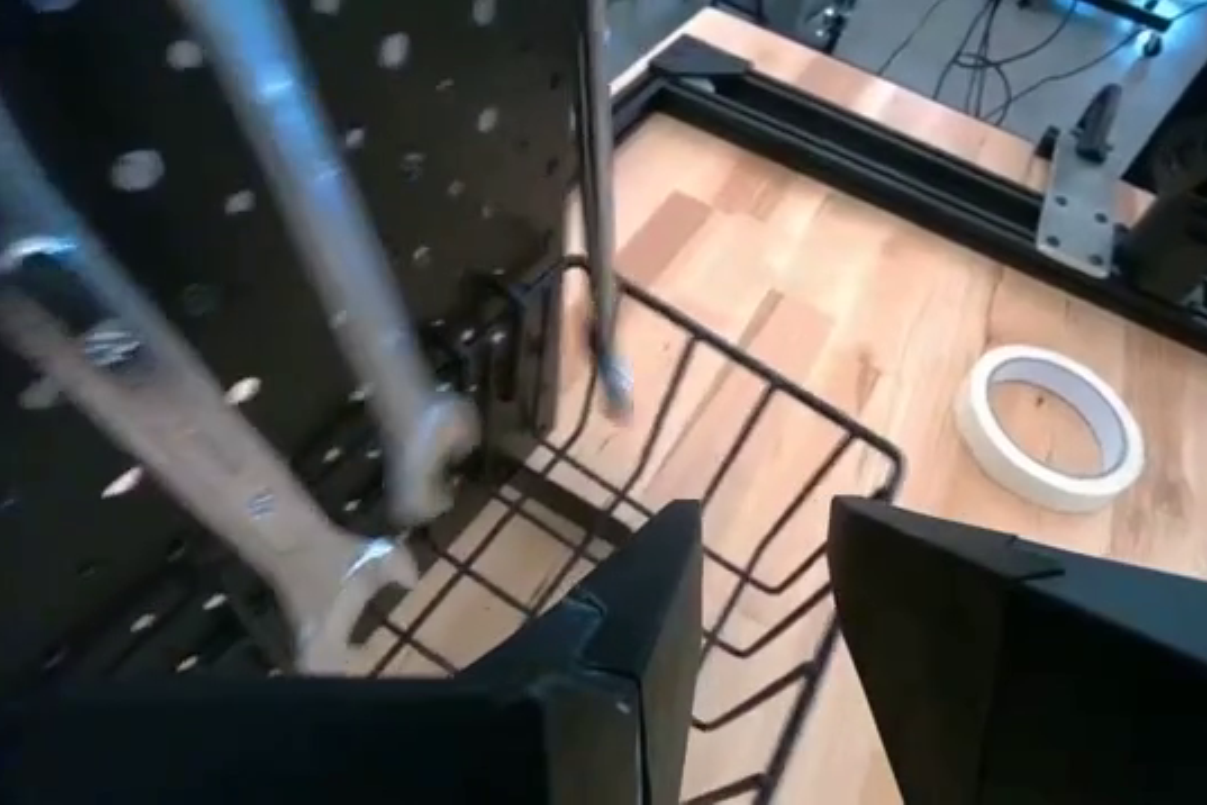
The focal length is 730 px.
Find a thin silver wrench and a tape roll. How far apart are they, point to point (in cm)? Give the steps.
Thin silver wrench: at (594, 95), depth ≈ 20.7 cm
Tape roll: at (1012, 365), depth ≈ 42.4 cm
Offset across the image ≈ 21.9 cm
Depth offset = 42.4 − 20.7 = 21.7 cm
Distance = √(offset across the image² + depth offset²) = √(21.9² + 21.7²) = 30.8 cm
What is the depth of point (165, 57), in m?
0.111
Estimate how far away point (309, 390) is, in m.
0.172
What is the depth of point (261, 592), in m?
0.190
